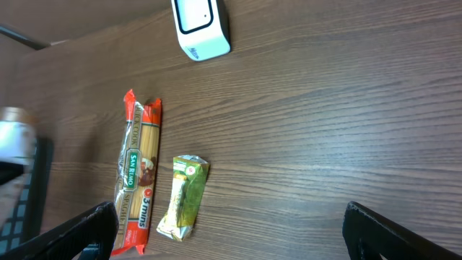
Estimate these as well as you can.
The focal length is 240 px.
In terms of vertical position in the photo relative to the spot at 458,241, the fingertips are further up.
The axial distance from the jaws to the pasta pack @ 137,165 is 299 mm.
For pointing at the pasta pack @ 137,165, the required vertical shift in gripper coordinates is down.
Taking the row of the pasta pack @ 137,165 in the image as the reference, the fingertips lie below it.
